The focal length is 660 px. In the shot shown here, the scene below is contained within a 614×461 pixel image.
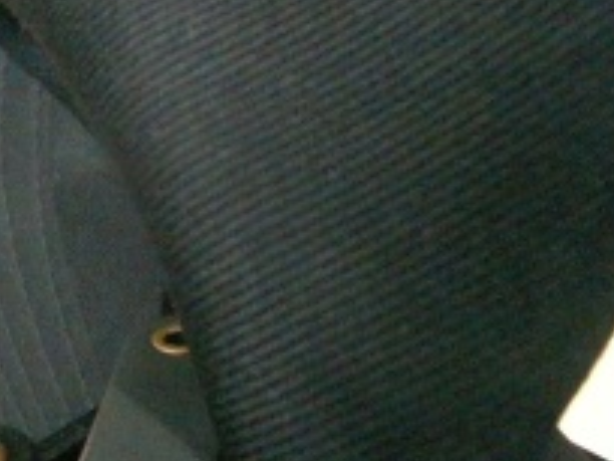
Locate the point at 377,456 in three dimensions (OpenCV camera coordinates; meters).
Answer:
(0.006, 0.020, 0.061)

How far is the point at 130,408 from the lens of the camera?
0.239 feet

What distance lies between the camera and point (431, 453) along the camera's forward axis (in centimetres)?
6.1

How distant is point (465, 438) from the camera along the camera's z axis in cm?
6.2

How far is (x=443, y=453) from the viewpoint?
6.2cm

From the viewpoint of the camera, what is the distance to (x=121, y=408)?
7.3 centimetres

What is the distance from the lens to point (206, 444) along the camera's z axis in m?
0.07

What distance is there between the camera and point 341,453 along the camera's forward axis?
61mm

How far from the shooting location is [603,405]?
0.48 meters

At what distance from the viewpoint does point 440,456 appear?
0.202 ft

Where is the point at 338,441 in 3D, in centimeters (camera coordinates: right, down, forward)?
(0.3, 1.9, 6.1)

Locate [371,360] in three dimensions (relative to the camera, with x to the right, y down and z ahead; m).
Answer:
(0.005, 0.011, 0.060)
